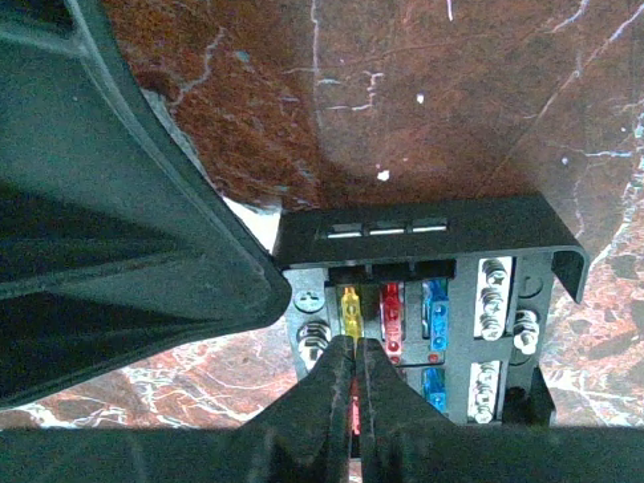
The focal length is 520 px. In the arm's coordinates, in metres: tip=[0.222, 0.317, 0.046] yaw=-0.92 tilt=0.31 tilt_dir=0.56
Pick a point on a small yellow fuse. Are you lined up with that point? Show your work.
Small yellow fuse: at (351, 311)
Where the gripper would land: (339, 321)
Offset right in the image ≈ 0.003 m
Offset up in the image ≈ 0.008 m
Image right, in the arm's axes = (cos(yaw), sin(yaw)) = (cos(-0.92), sin(-0.92)) = (0.606, -0.796)
Image up, in the arm's axes = (-sin(yaw), cos(yaw)) = (0.796, 0.606)
Move = offset right · image right + offset up · image up = 0.003 · (0.606, -0.796) + 0.008 · (0.796, 0.606) = (0.008, 0.002) m
New position = tip + move = (0.222, 0.317) + (0.008, 0.002) = (0.230, 0.319) m
Length of the move = √(0.008² + 0.002²) = 0.008 m
Lined up (within 0.02 m)? 0.008 < 0.02, so yes
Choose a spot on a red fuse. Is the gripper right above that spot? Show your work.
Red fuse: at (392, 293)
Where the gripper would land: (339, 321)
Offset right in the image ≈ 0.016 m
Offset up in the image ≈ 0.011 m
Image right, in the arm's axes = (cos(yaw), sin(yaw)) = (cos(-0.92), sin(-0.92)) = (0.606, -0.796)
Image up, in the arm's axes = (-sin(yaw), cos(yaw)) = (0.796, 0.606)
Move = offset right · image right + offset up · image up = 0.016 · (0.606, -0.796) + 0.011 · (0.796, 0.606) = (0.018, -0.006) m
New position = tip + move = (0.222, 0.317) + (0.018, -0.006) = (0.240, 0.311) m
Length of the move = √(0.018² + (-0.006)²) = 0.019 m
Lined up (within 0.02 m)? 0.019 < 0.02, so yes
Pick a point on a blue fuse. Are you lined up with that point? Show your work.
Blue fuse: at (437, 304)
Where the gripper would land: (339, 321)
Offset right in the image ≈ 0.028 m
Offset up in the image ≈ 0.010 m
Image right, in the arm's axes = (cos(yaw), sin(yaw)) = (cos(-0.92), sin(-0.92)) = (0.606, -0.796)
Image up, in the arm's axes = (-sin(yaw), cos(yaw)) = (0.796, 0.606)
Move = offset right · image right + offset up · image up = 0.028 · (0.606, -0.796) + 0.010 · (0.796, 0.606) = (0.025, -0.016) m
New position = tip + move = (0.222, 0.317) + (0.025, -0.016) = (0.247, 0.301) m
Length of the move = √(0.025² + (-0.016)²) = 0.030 m
Lined up (within 0.02 m)? 0.030 ≥ 0.02, so no
